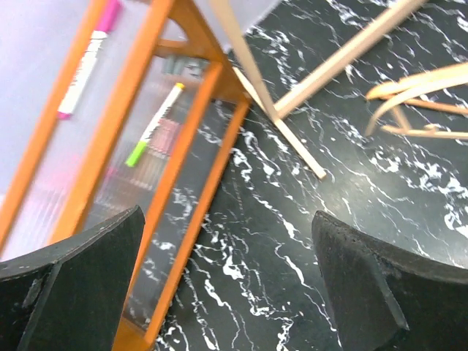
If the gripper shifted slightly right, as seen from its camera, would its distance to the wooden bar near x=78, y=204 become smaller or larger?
larger

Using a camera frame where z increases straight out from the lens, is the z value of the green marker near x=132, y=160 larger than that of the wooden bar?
yes

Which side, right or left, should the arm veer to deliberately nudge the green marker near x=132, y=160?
left

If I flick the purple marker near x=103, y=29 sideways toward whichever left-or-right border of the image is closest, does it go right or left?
left

